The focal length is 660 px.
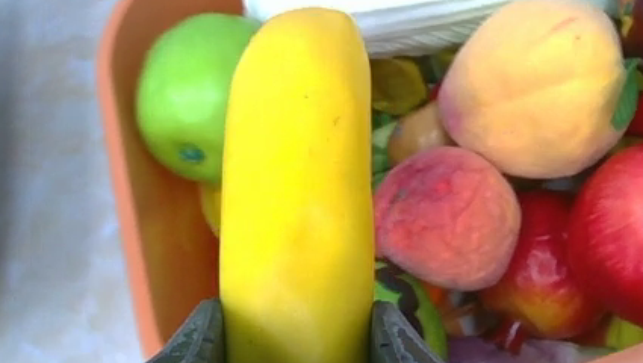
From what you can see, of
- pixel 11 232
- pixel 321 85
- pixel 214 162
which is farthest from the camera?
pixel 11 232

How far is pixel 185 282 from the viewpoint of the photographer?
29.4 centimetres

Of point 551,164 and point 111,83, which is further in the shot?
point 111,83

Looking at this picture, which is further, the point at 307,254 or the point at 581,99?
the point at 581,99

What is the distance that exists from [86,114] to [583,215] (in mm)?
419

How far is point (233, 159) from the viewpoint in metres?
0.150

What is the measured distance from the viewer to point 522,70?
26.3 cm

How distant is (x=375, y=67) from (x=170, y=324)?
198 millimetres

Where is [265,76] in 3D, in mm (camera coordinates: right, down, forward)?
(-13, -24, 156)

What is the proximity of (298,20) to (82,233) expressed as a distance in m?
0.374

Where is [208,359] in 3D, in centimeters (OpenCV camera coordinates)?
(-1.9, 3.0, 10.8)

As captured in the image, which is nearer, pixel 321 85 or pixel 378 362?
pixel 378 362

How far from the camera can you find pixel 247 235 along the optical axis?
138 mm

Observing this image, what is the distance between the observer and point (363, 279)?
137 mm

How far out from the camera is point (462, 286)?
280 mm

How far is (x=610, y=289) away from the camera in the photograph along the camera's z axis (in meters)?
0.246

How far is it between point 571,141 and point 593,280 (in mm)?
57

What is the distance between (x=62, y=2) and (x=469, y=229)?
1.637 feet

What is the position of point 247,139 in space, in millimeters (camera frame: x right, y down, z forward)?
(-17, -9, 149)

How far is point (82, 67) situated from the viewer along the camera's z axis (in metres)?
0.570

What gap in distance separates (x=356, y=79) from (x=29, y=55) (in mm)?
520

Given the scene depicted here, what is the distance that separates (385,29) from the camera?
1.061 feet

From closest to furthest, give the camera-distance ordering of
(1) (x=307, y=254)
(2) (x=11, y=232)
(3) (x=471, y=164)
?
(1) (x=307, y=254) → (3) (x=471, y=164) → (2) (x=11, y=232)
